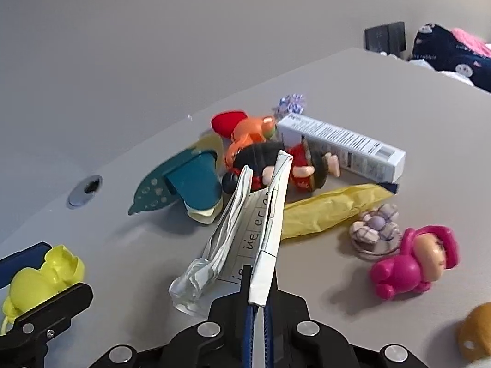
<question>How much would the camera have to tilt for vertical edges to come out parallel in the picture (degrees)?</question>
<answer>41</answer>
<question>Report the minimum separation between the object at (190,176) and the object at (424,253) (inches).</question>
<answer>5.1</answer>
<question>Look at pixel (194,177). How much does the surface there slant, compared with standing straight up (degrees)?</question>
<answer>57</answer>
